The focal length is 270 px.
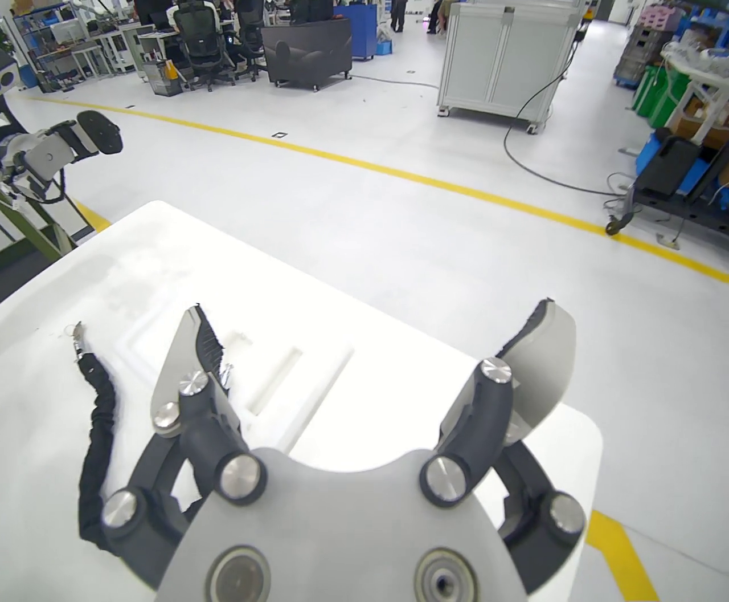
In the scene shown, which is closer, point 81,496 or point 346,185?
point 81,496

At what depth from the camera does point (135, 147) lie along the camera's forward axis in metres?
2.355

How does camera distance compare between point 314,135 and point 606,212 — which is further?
point 314,135

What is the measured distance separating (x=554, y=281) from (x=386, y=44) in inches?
195.39

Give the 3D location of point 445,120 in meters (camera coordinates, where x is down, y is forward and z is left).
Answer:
(-1.672, 2.580, -0.898)

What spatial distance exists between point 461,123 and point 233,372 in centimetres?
302.3

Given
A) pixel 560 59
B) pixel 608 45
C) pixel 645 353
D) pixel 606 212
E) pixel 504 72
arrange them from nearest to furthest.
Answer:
pixel 645 353 → pixel 606 212 → pixel 560 59 → pixel 504 72 → pixel 608 45

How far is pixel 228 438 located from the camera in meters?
0.068

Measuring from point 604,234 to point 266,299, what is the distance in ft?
6.360

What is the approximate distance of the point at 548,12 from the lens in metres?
1.669

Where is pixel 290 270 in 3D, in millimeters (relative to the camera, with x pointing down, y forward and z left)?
(-38, 499, 117)

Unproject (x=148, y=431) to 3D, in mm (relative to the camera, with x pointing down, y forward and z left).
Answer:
(184, 346, 269)

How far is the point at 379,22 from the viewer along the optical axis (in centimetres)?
393.9

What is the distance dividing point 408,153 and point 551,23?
1350 mm

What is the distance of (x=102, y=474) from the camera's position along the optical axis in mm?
306

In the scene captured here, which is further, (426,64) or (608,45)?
(608,45)

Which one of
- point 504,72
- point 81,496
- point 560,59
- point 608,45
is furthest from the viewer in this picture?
point 608,45

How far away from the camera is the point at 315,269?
135.0 centimetres

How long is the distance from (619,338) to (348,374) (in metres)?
1.313

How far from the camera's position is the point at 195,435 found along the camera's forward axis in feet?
0.230

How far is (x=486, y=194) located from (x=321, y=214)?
1089 mm

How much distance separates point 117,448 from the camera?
1.095 ft
